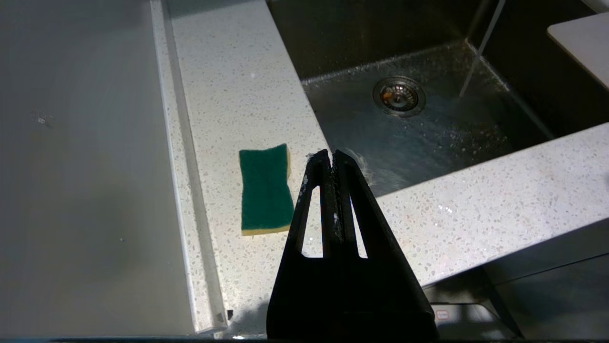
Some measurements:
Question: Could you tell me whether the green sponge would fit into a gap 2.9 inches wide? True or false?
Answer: True

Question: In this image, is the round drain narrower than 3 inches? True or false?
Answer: False

